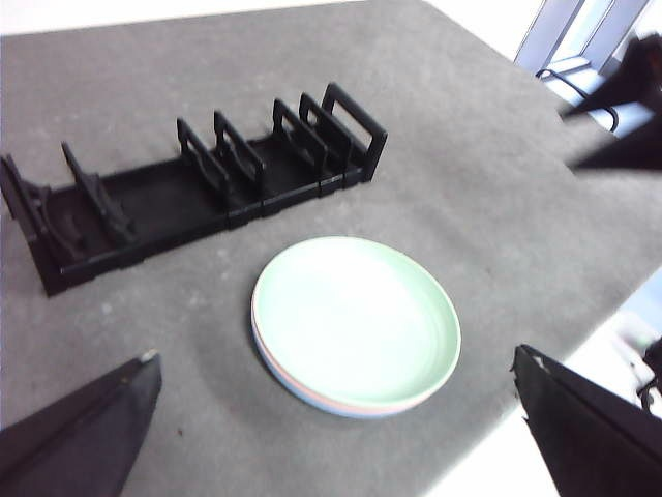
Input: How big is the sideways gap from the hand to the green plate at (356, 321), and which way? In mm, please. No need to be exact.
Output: 17 millimeters right
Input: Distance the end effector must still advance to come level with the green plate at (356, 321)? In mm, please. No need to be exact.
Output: 324 millimeters
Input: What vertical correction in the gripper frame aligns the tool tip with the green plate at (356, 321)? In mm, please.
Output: 169 millimeters down
